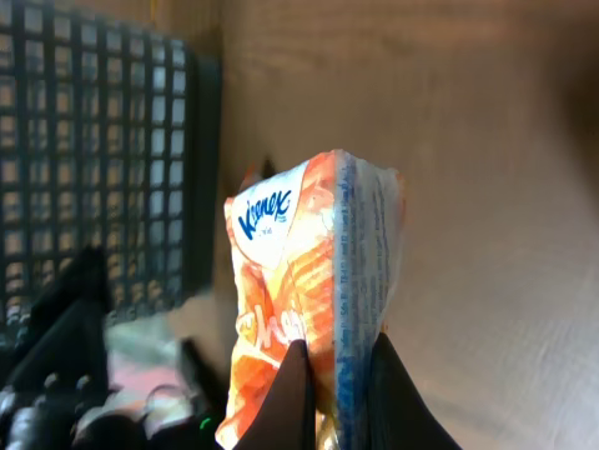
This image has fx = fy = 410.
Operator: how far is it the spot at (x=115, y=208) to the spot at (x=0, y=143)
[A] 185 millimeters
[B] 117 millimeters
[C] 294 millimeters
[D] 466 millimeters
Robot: B
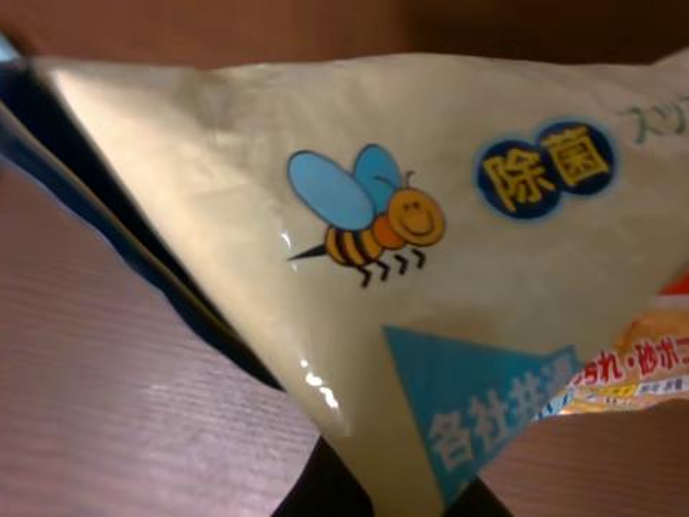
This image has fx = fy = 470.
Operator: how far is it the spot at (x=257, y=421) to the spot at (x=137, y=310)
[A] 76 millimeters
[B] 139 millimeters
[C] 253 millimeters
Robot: A
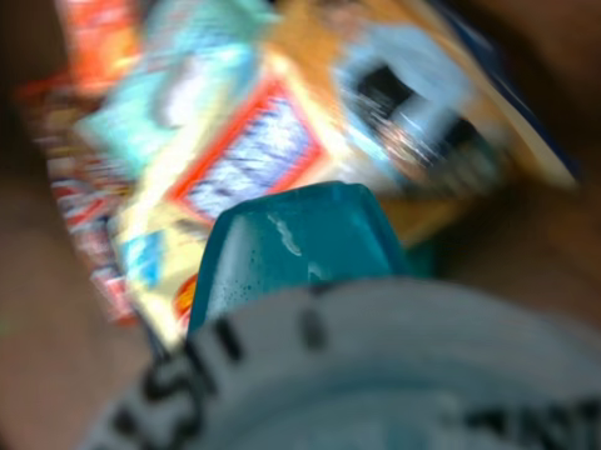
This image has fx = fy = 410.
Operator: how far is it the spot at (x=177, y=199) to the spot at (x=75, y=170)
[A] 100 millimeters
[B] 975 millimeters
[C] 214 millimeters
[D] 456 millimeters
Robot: A
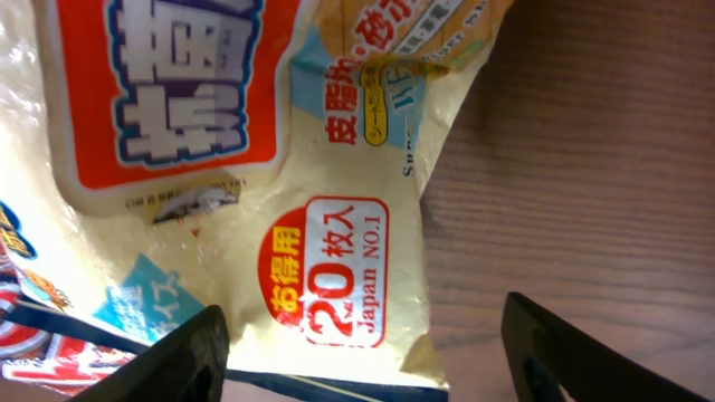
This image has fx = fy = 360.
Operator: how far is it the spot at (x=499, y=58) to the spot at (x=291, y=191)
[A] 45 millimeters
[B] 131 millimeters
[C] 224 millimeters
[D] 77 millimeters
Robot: D
